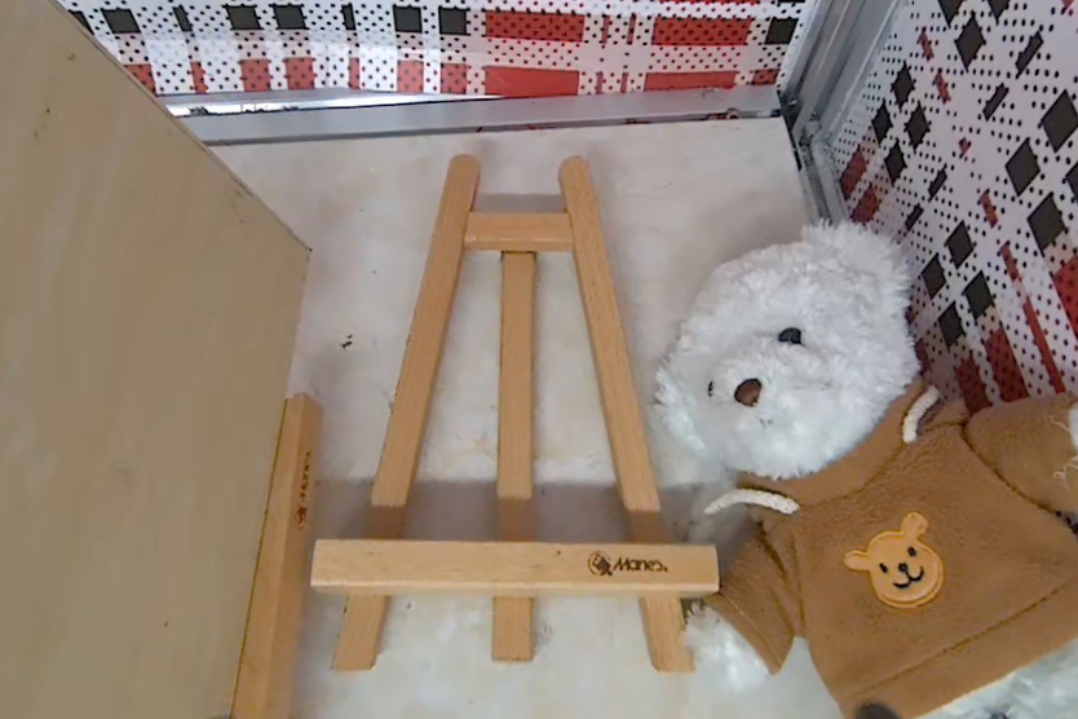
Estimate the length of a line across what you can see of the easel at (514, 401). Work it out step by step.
True size: about 23.1 cm
Edges: (514, 660), (515, 213)
Apparent size = sqrt((515 - 514)^2 + (660 - 213)^2) = 447 px
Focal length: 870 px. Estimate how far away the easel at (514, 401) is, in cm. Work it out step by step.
Distance = focal length * true size / apparent size = 870 * 23.1 / 447 = 45.0 cm
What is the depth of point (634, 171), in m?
0.579
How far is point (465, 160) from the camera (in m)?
0.539
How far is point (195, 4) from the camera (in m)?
0.575
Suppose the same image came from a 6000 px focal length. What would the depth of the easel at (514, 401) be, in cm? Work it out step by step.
Distance = focal length * true size / apparent size = 6000 * 23.1 / 447 = 310.1 cm
